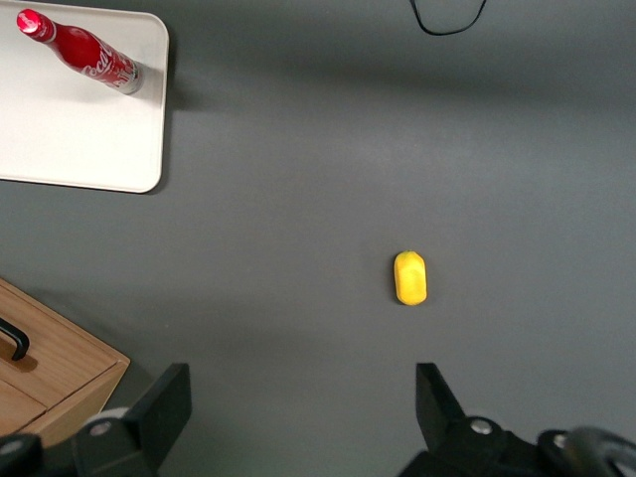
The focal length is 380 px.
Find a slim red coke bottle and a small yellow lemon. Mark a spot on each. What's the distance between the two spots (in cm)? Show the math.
Slim red coke bottle: pixel (79, 50), depth ~ 44.8 cm
Small yellow lemon: pixel (409, 277), depth ~ 56.4 cm
Difference across the image ~ 50.1 cm
Depth difference = 56.4 - 44.8 = 11.6 cm
Distance = sqrt(difference across the image**2 + depth difference**2) = sqrt(50.1**2 + 11.6**2) = 51.4 cm
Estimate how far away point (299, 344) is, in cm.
62.2
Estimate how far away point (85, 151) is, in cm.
59.6
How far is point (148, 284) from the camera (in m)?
0.617
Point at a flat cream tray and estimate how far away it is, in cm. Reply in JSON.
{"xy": [89, 149], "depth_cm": 59.5}
